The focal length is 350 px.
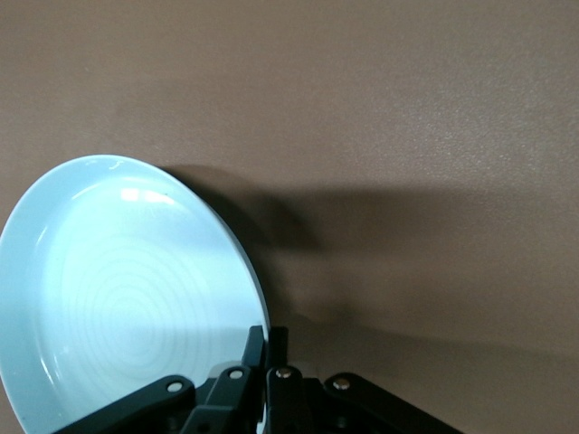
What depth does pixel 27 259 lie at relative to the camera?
20.3 centimetres

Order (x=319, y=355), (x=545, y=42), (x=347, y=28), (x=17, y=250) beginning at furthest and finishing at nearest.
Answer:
(x=17, y=250) > (x=319, y=355) > (x=347, y=28) > (x=545, y=42)

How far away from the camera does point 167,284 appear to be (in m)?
0.172

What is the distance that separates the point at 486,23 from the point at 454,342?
0.136 metres

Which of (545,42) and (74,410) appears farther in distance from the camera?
(74,410)

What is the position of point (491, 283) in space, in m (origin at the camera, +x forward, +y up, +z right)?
(0.149, -0.028, 0.086)

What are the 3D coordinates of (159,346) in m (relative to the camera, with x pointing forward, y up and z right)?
(0.177, -0.065, -0.067)

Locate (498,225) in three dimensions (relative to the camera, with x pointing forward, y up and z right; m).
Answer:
(0.146, -0.003, 0.087)

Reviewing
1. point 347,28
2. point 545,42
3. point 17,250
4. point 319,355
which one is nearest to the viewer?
point 545,42

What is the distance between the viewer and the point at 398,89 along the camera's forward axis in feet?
0.502

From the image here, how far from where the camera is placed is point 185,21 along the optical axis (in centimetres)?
18.2

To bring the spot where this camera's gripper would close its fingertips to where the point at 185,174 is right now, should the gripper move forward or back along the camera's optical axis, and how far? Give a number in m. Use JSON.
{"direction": "forward", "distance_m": 0.027}

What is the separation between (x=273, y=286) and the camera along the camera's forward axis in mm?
182

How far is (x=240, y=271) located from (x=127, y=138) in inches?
4.29

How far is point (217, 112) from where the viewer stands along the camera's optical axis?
0.594 ft

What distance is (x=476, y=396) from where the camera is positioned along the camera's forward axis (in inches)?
6.13

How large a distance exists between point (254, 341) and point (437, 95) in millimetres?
129

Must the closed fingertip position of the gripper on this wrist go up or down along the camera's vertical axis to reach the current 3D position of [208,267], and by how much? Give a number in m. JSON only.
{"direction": "up", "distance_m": 0.037}

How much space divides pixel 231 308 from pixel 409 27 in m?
0.147

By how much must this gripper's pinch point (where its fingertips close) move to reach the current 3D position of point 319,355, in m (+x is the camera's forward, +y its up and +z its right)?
(0.014, -0.010, 0.025)

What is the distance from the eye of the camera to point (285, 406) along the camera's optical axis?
9.3 centimetres

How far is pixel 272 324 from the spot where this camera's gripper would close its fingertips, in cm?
2.1

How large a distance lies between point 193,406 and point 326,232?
94mm

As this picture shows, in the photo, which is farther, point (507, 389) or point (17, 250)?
point (17, 250)

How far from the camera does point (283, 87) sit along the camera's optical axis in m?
0.169

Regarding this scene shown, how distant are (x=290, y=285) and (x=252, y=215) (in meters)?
0.041

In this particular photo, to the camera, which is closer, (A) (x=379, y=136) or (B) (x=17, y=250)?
(A) (x=379, y=136)
